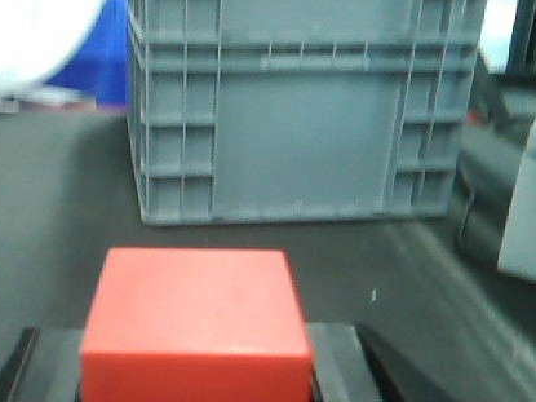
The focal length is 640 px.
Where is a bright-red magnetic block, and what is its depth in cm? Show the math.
Pixel: (195, 378)
Opposite edges: (81, 383), (311, 388)
Apparent span = √((311 − 81)² + (388 − 383)²) = 230 px
Real span ≈ 3.2 cm
Distance from the camera = focal length × real span / apparent span = 640 × 3.2 / 230 = 8.9 cm
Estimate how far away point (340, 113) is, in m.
0.768
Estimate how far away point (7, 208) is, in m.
0.834
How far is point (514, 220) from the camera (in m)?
0.653
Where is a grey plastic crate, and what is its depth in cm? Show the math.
Pixel: (296, 62)
Opposite edges: (301, 218), (303, 48)
Apparent span = √((303 − 301)² + (218 − 48)²) = 170 px
Real span ≈ 21.0 cm
Distance from the camera = focal length × real span / apparent span = 640 × 21.0 / 170 = 79.1 cm
